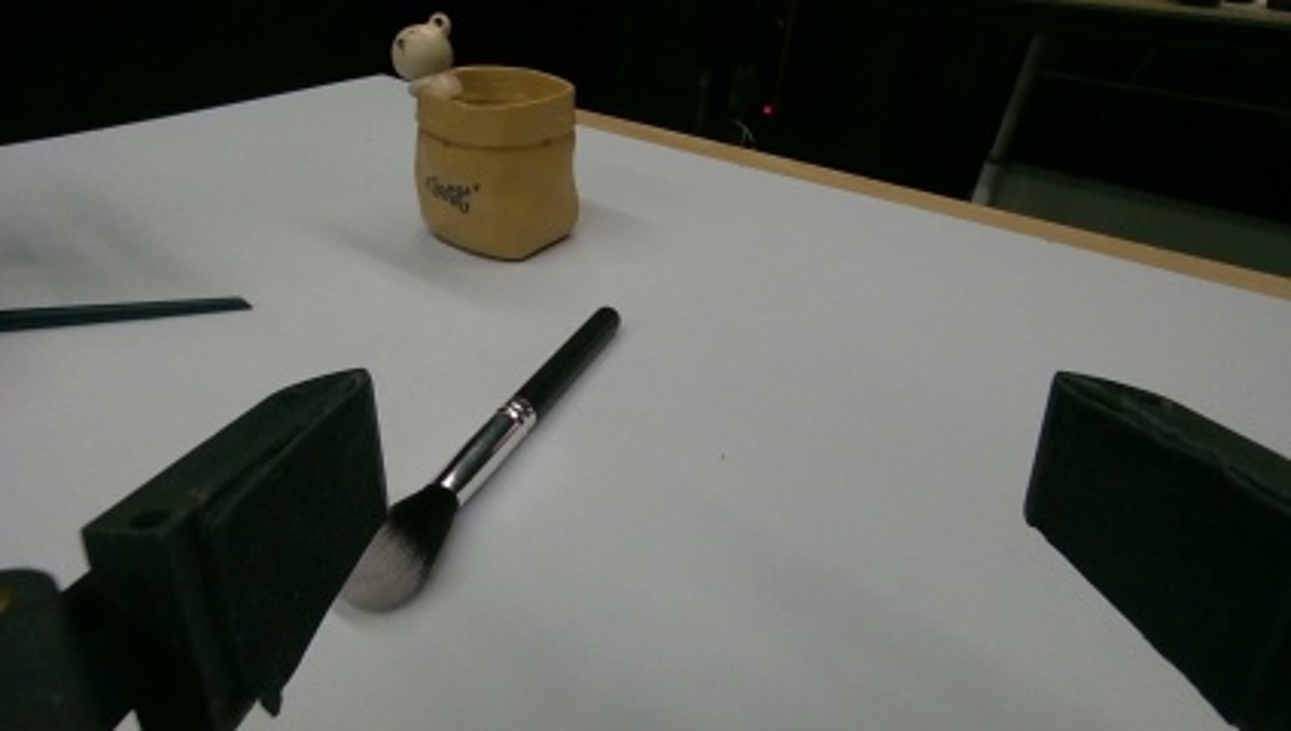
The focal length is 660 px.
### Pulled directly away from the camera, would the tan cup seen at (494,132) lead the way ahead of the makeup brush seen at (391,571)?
yes

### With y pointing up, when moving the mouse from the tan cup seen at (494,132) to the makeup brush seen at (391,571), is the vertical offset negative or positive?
negative

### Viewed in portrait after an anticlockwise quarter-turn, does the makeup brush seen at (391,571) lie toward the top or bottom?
bottom

